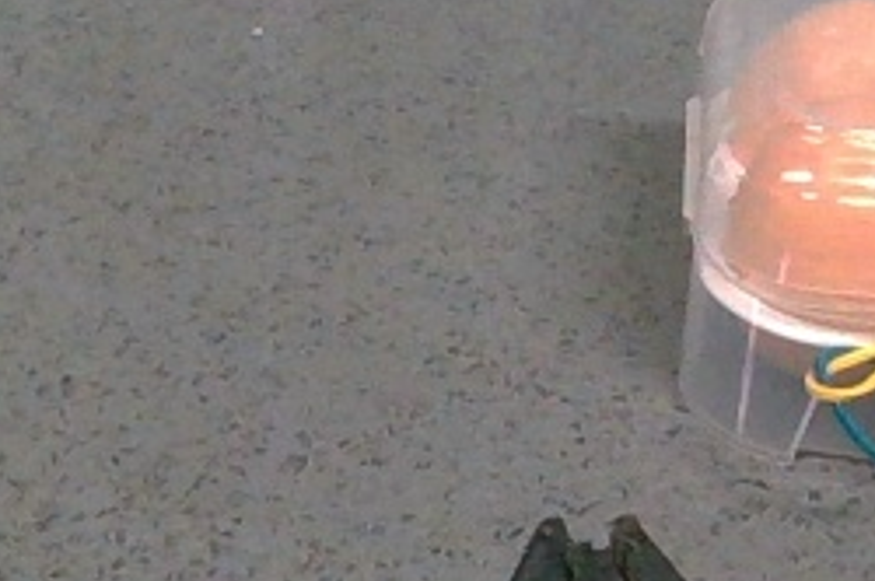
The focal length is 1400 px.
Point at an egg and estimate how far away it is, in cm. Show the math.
Pixel: (845, 229)
Opposite edges: (834, 321), (859, 133)
Size in the image = sqrt((859 - 834)^2 + (321 - 133)^2) = 190 px
Physical size ≈ 3.5 cm
Distance = focal length * physical size / size in the image = 1400 * 3.5 / 190 = 25.8 cm
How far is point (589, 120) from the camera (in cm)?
37.3
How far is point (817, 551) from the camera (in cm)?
24.6
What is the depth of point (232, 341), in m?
0.286
